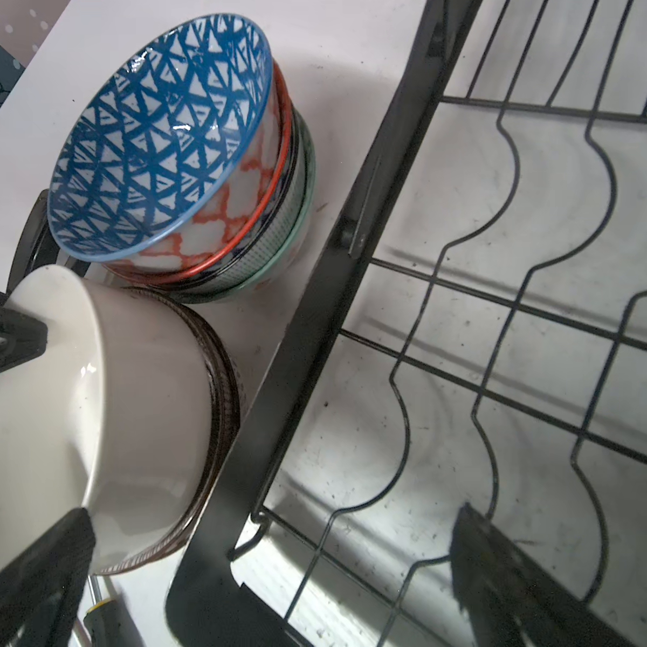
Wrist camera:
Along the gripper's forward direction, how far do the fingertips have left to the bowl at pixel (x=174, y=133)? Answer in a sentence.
Along where the gripper points, the separation between its tips and the bowl at pixel (x=174, y=133) is 16.6 cm.
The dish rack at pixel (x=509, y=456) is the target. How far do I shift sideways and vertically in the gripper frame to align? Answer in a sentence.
The alignment correction needed for the dish rack at pixel (x=509, y=456) in the tool frame is 10.4 cm to the right and 3.4 cm down.
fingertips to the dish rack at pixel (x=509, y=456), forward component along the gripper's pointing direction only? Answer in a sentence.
Counting only the direction the gripper points, the dish rack at pixel (x=509, y=456) is ahead of the jaw tips by 5.3 cm.
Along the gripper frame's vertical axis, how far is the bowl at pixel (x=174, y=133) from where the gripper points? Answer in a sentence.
The TCP, moving up or down in the end effector's frame to center on the bowl at pixel (x=174, y=133), needs to go 8.2 cm up.
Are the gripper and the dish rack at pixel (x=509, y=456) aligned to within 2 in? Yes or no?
no
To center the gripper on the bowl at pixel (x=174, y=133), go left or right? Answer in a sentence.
To reach the bowl at pixel (x=174, y=133), the hand has to go left.
